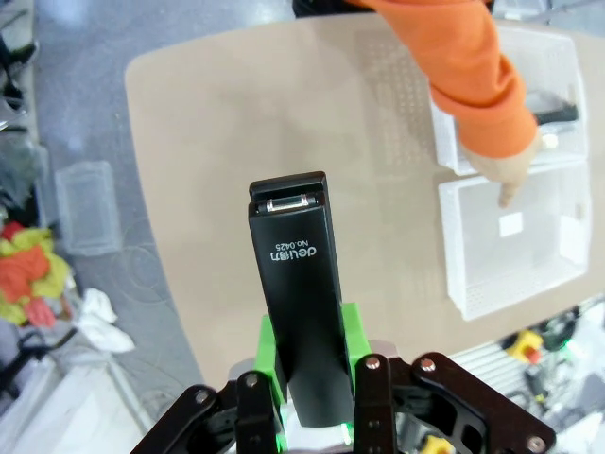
The black stapler at [302, 303] and the spot at pixel [93, 188]: which one is nearer to the camera?
Answer: black stapler at [302, 303]
Range to the spot at pixel [309, 136]? Use centimeters. Leave out the unit.
Answer: 46.6
From the camera's point of view, which is nearer: the spot at pixel [562, 317] or the spot at pixel [517, 130]?
Answer: spot at pixel [517, 130]
Quick one: depth of the spot at pixel [383, 150]? Use centimeters. Leave out the unit.
Answer: 47.9
Using depth, how far is the spot at pixel [383, 150] from the spot at pixel [562, 317]? Use centimeters. Leave out the unit.
Answer: 73.0
